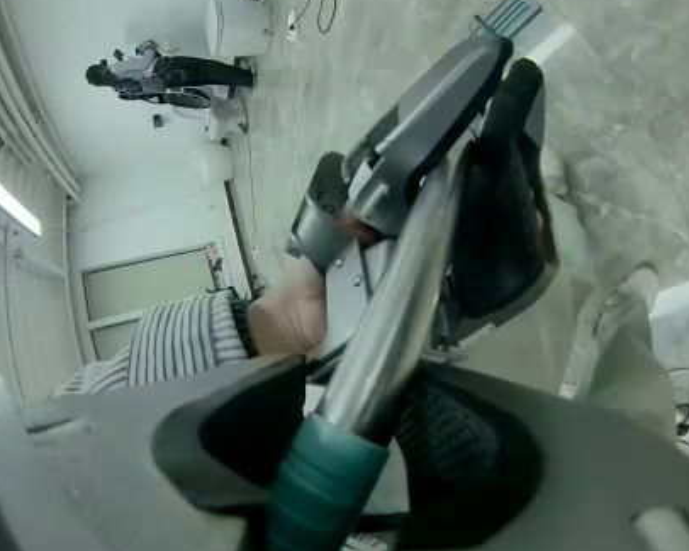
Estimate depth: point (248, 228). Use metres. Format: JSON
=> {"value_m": 3.38}
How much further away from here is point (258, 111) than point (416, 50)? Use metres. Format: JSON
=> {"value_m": 1.41}
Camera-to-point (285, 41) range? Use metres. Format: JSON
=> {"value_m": 1.38}
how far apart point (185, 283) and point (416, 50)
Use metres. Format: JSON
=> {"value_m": 4.05}
